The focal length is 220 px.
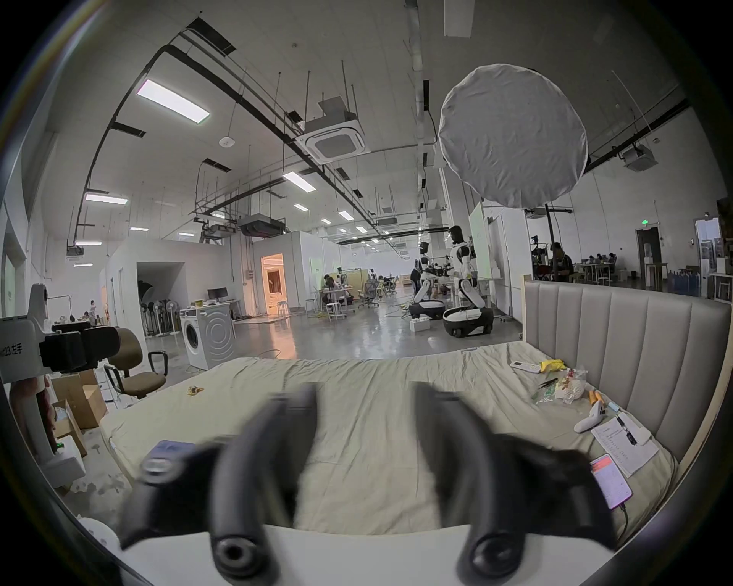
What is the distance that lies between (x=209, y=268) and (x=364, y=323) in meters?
6.21

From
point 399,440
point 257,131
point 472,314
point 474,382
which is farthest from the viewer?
point 257,131

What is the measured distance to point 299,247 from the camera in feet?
24.50

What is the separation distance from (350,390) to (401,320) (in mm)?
3824

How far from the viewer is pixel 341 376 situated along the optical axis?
100.4cm

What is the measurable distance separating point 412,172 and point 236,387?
28.849ft

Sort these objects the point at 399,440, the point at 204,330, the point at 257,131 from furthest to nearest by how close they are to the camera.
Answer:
1. the point at 257,131
2. the point at 204,330
3. the point at 399,440

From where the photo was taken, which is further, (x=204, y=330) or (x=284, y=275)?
(x=284, y=275)

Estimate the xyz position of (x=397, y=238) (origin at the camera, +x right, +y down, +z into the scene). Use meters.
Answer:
(1.164, -2.055, 7.940)

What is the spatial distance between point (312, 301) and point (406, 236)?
4.21 m

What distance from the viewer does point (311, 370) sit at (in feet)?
3.64

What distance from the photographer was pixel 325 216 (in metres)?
8.42

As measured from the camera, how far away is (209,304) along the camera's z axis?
242.6cm

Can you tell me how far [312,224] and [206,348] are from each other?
7.28 m

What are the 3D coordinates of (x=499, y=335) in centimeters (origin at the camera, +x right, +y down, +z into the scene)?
(173.7, 56.0, 247.3)

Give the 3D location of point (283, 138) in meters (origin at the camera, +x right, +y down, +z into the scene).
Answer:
(-1.464, -2.717, 2.989)

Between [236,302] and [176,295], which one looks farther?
[236,302]

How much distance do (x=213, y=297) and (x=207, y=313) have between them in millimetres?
5508

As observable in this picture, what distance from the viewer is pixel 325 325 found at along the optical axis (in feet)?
16.88

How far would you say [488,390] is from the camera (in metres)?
0.67

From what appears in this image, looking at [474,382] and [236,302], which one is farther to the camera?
[236,302]

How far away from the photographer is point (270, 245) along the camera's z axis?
307.58 inches

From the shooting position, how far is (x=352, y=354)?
9.523 feet
